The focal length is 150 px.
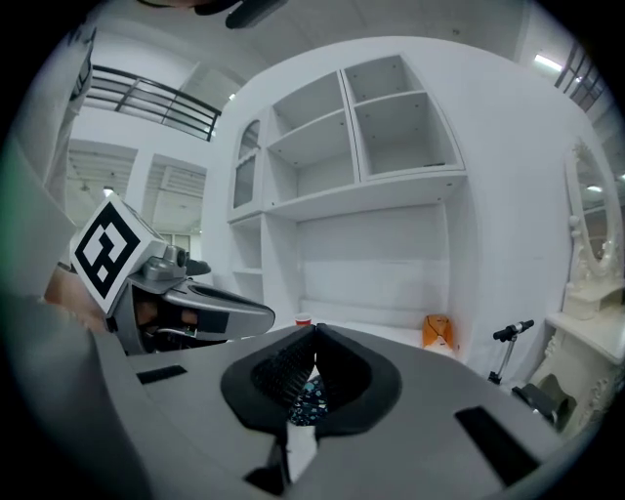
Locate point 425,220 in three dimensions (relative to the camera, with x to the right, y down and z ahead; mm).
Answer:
(451, -135, 526)

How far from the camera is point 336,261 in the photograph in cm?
72.6

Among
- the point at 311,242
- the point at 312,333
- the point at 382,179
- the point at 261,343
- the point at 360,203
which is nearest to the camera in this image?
the point at 261,343

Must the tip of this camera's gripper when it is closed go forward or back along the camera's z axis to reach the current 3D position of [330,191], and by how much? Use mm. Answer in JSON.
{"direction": "forward", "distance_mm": 368}

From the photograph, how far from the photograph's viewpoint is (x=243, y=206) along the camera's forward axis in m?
0.676

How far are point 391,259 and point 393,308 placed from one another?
21.8 centimetres

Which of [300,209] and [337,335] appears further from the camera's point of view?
[300,209]

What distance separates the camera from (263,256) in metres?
0.618

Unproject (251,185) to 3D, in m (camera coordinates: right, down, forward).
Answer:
(-0.331, -0.342, 0.673)

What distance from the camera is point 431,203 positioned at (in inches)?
19.91

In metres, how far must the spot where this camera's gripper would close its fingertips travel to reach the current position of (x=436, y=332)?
0.523

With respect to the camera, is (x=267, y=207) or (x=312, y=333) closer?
(x=312, y=333)

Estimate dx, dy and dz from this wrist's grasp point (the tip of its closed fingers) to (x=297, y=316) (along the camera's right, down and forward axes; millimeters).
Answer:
(-75, 219, 485)

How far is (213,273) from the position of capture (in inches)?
48.79

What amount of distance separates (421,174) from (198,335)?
539 millimetres

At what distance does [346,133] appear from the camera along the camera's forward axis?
513 mm

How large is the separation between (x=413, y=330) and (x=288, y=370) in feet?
2.100

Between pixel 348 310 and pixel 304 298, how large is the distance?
0.260m

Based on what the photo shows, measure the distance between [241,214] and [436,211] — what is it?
891 mm

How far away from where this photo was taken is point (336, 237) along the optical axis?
0.726m

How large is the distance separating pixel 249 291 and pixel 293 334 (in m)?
0.850

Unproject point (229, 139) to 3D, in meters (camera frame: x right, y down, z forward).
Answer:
(-0.951, -1.229, 1.224)

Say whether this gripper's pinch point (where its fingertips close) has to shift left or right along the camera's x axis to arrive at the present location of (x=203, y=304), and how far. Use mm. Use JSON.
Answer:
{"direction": "left", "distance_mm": 76}

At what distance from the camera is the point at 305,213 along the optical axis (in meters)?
0.683

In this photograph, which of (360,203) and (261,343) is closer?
(261,343)

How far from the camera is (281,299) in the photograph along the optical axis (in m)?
0.700

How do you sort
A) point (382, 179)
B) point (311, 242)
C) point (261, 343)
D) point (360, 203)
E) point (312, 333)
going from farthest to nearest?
point (311, 242) → point (360, 203) → point (382, 179) → point (312, 333) → point (261, 343)
